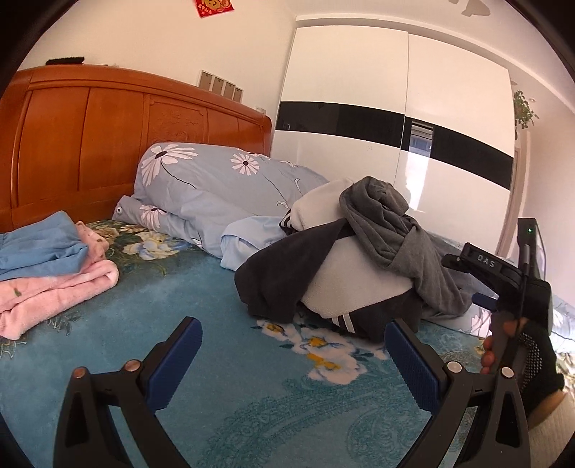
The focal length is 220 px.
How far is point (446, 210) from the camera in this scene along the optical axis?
1.36 meters

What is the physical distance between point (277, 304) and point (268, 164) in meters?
0.88

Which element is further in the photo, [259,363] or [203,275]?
[203,275]

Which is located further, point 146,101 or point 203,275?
point 146,101

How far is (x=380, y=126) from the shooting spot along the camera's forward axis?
55.24 inches

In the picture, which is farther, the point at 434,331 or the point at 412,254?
the point at 434,331

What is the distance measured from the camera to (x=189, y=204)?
1.747 feet

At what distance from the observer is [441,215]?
1.39 meters

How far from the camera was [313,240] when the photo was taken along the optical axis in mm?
320

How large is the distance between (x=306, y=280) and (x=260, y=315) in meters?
0.09

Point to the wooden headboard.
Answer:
(83, 143)

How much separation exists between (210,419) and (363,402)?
167mm

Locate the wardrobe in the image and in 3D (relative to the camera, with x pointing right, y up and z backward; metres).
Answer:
(395,143), at (0.798, 0.833, -1.395)

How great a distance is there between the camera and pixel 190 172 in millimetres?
614

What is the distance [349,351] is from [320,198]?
0.903ft

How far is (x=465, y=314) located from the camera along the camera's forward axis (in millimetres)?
331

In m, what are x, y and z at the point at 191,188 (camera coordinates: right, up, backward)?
(-0.280, 0.184, -0.558)

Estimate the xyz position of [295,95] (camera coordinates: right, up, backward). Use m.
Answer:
(0.043, 1.391, -1.592)

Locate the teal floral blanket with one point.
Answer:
(119, 364)

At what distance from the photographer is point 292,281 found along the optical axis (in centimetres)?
31.1
